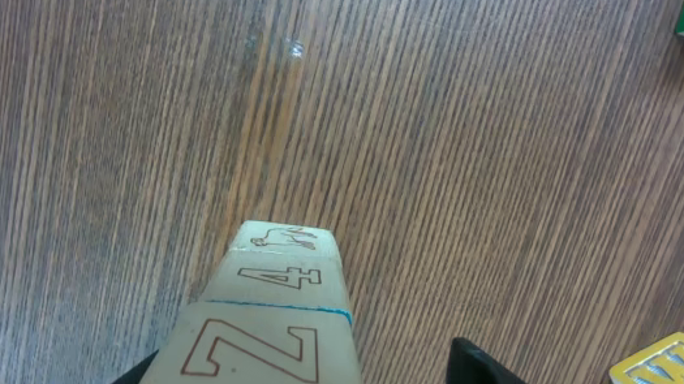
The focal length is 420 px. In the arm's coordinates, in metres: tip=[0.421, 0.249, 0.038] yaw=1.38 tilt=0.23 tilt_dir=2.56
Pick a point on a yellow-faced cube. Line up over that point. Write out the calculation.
Yellow-faced cube: at (678, 380)
Going straight down, the gripper lands at: (309, 275)
Offset right in the picture: about 0.119 m
Offset up in the picture: about -0.031 m
Picture right, in the arm's axes = (cos(yaw), sin(yaw)) = (cos(1.38), sin(1.38)) = (0.190, 0.982)
Picture up, in the arm's axes = (-sin(yaw), cos(yaw)) = (-0.982, 0.190)
Move = offset right * picture right + offset up * picture up = 0.119 * (0.190, 0.982) + (-0.031) * (-0.982, 0.190) = (0.053, 0.111) m
Target = tip + move = (0.421, 0.249) + (0.053, 0.111) = (0.474, 0.360) m
Length of the move = sqrt(0.053^2 + 0.111^2) = 0.123 m
Already lined up (within 0.02 m)? 0.123 >= 0.02, so no
